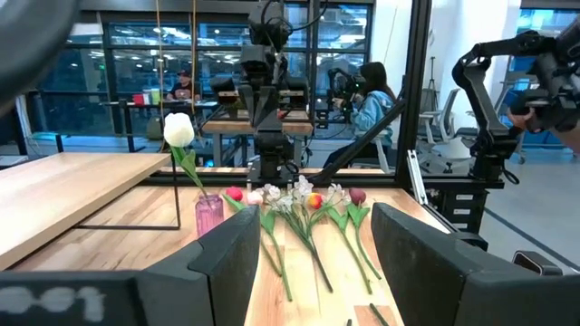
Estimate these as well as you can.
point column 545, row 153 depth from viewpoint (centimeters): 459
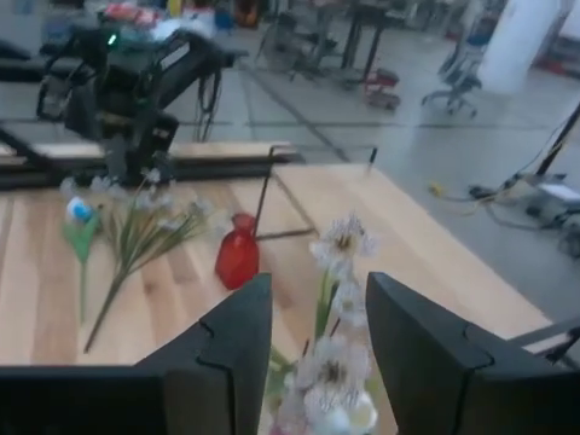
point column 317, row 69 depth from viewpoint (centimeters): 505
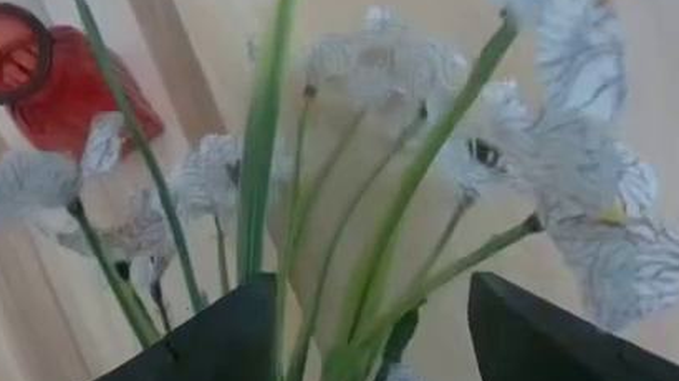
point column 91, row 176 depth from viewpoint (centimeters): 29
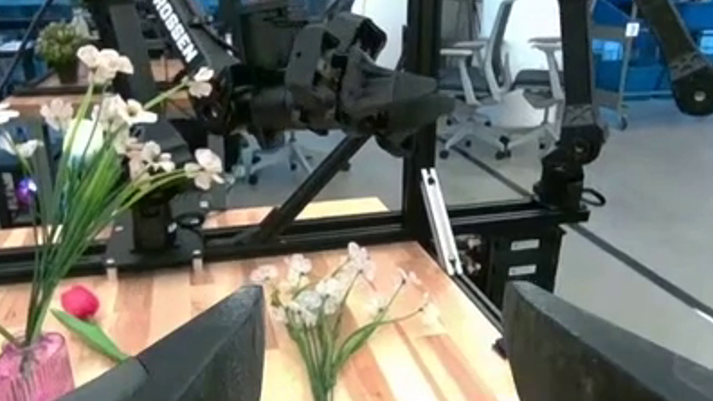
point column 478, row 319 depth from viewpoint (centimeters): 65
